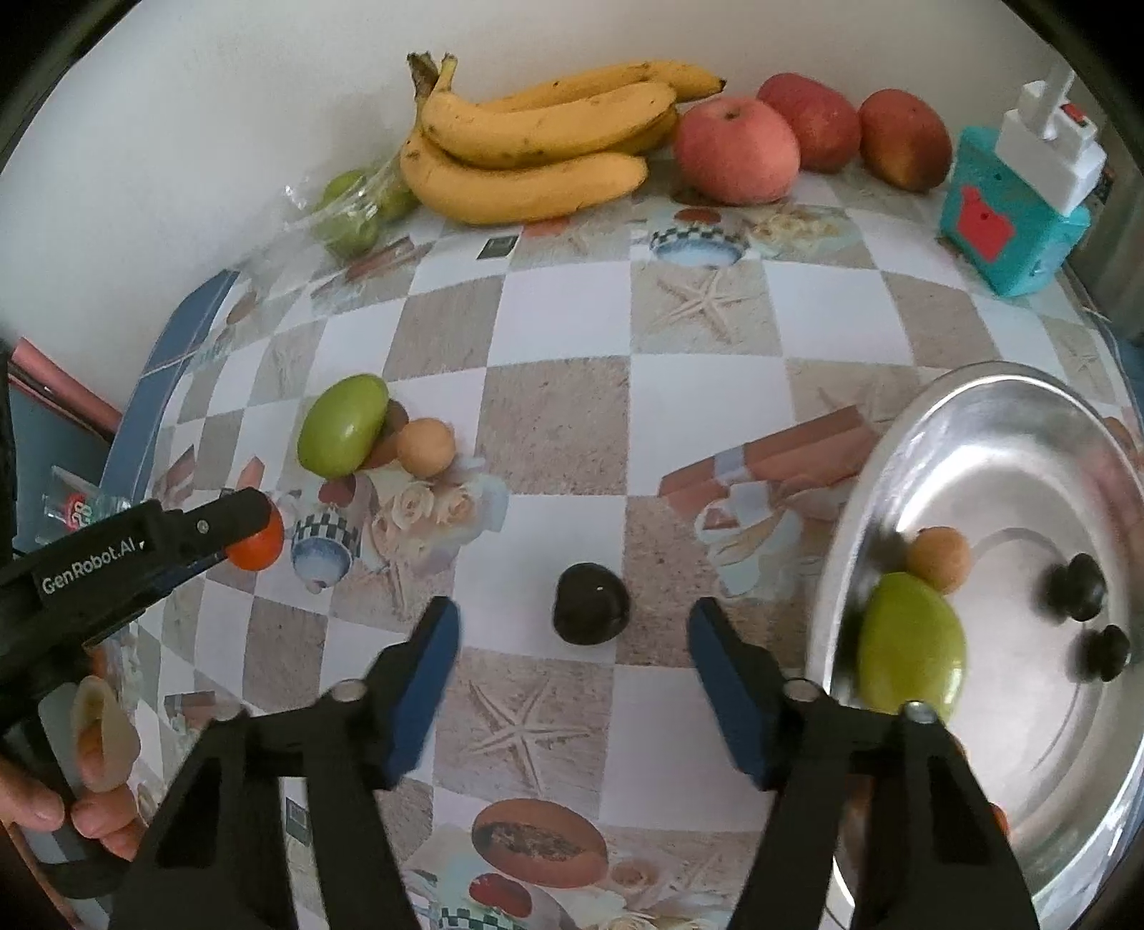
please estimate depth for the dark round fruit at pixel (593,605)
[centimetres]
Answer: 13.3 centimetres
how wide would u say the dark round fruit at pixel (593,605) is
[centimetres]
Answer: 2.4 centimetres
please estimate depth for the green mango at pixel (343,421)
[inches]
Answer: 6.9 inches
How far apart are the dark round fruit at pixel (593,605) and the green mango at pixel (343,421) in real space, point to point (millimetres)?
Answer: 133 millimetres
